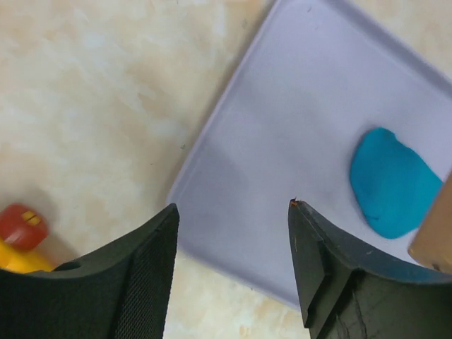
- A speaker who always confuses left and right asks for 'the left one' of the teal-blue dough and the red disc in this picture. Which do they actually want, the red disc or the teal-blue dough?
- the teal-blue dough
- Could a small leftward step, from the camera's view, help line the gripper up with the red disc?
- yes
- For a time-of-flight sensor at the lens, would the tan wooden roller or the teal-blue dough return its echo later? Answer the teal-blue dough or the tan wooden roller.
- the teal-blue dough
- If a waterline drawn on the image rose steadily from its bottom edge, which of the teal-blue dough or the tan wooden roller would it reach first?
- the tan wooden roller
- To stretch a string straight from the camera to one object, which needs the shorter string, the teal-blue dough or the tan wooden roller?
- the tan wooden roller
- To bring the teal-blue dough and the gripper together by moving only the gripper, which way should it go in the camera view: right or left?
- right
